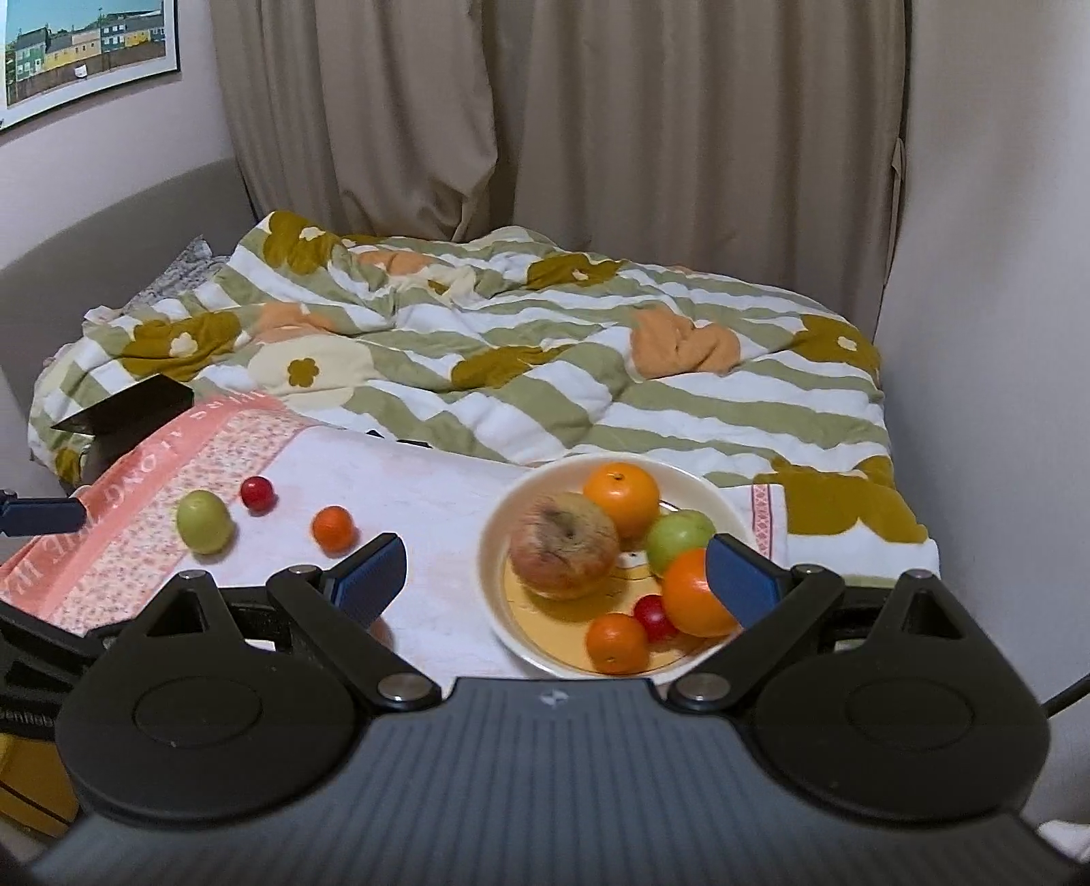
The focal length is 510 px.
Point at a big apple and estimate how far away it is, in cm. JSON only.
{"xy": [564, 546], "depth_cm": 30.5}
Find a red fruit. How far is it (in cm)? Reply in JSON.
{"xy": [257, 493], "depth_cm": 39.9}
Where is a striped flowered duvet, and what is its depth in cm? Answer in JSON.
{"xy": [546, 355], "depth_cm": 91.4}
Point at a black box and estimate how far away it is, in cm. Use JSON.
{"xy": [130, 409], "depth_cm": 76.2}
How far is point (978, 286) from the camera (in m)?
0.633
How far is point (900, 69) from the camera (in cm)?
77.7
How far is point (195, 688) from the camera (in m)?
0.047
